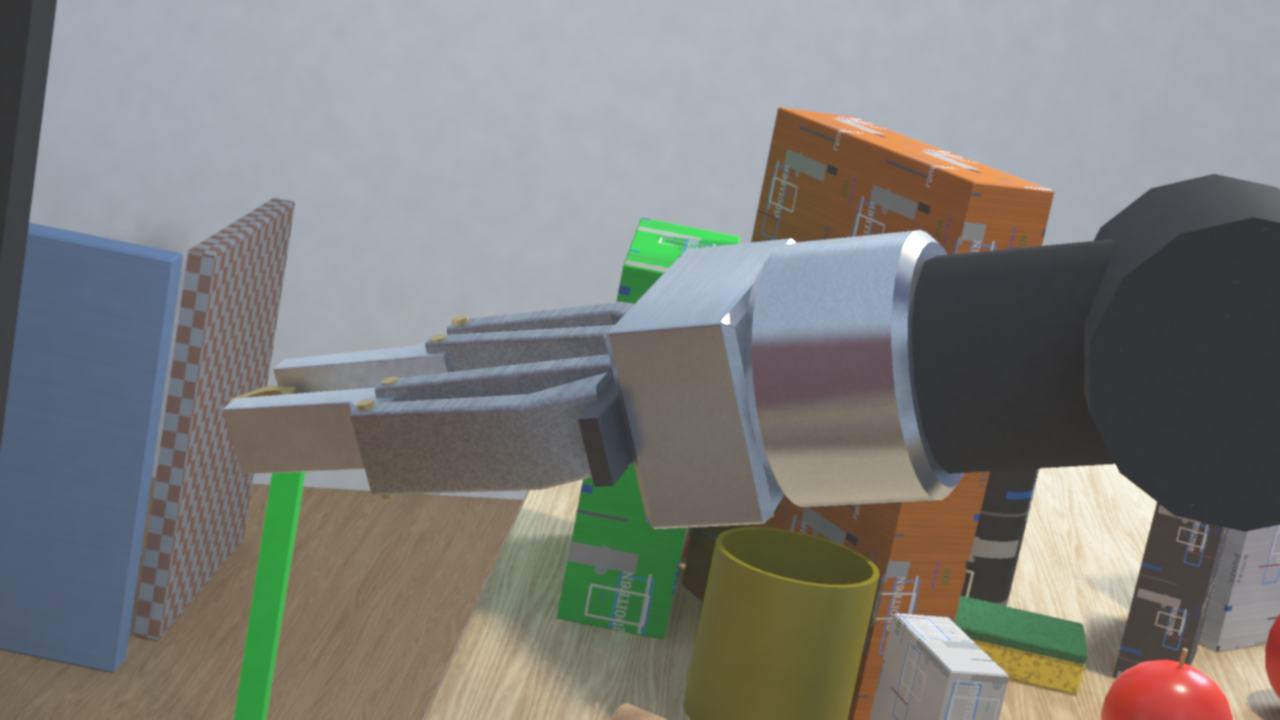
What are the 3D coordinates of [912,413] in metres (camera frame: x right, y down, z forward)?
(0.065, 0.013, 0.533)

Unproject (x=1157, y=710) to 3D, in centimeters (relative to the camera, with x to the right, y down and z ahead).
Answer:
(26.1, 17.7, 112.8)

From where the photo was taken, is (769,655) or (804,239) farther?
(804,239)

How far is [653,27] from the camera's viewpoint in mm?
4366

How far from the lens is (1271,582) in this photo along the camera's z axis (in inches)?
55.23

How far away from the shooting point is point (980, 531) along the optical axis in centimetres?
133.3

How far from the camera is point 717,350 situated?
544 mm

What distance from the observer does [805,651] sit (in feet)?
3.573

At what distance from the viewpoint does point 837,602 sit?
1.087m

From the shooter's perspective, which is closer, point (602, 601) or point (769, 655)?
point (769, 655)

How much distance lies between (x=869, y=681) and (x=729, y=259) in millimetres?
606

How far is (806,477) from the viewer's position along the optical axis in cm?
55.1

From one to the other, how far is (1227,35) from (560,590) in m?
3.914

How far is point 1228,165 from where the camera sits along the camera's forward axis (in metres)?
4.959

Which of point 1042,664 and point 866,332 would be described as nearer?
point 866,332

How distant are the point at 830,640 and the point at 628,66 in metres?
3.356

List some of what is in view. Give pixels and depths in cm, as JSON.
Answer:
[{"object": "mug", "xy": [780, 628], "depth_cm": 108.6}]

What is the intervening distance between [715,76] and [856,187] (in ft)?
10.815
